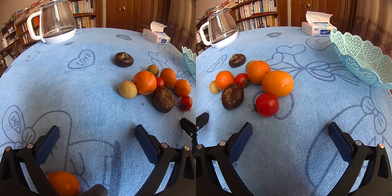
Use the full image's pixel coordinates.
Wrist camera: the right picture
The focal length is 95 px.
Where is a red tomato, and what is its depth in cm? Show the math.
Pixel: (267, 104)
Edge pixels: (263, 93), (271, 116)
Apparent size = √((271 - 263)² + (116 - 93)²) = 24 px
True size ≈ 2.8 cm
Depth = focal length × true size / apparent size = 95 × 2.8 / 24 = 11.1 cm
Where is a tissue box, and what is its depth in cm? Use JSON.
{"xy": [319, 29], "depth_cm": 27.4}
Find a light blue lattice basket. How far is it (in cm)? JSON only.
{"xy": [366, 61], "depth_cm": 19.9}
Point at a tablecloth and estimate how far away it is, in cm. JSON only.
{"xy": [306, 104], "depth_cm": 12.8}
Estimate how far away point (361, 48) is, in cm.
20.1
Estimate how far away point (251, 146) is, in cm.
9.4
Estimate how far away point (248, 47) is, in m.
0.244
